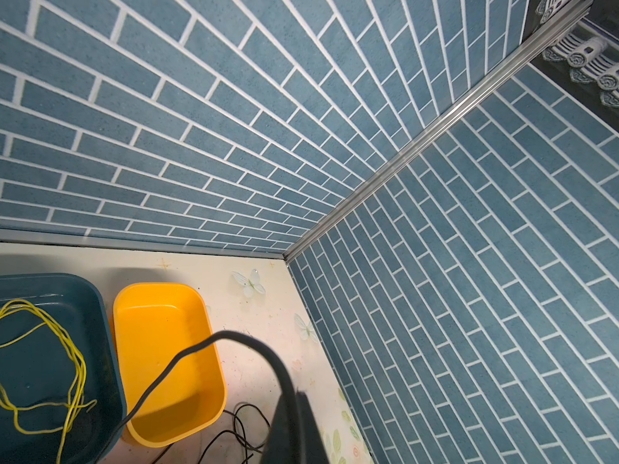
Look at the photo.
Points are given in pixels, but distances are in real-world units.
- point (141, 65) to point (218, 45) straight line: 10 centimetres
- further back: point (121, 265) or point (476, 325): point (476, 325)
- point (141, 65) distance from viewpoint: 33 centimetres
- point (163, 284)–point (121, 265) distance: 11 centimetres
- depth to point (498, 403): 63 centimetres
